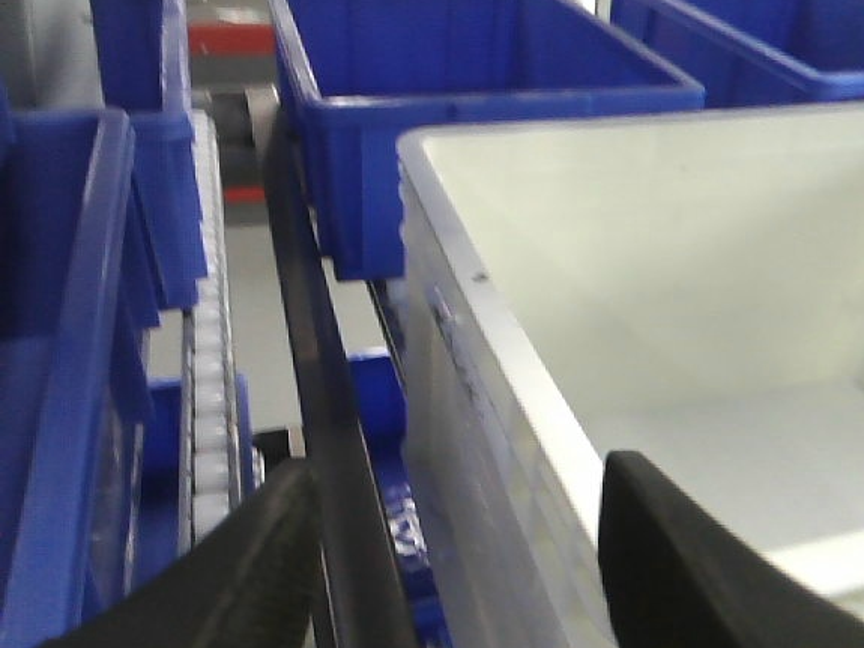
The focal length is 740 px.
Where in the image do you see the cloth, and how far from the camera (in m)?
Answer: I can't tell, because I don't see any cloth.
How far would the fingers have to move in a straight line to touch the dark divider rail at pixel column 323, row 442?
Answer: around 0.373 metres
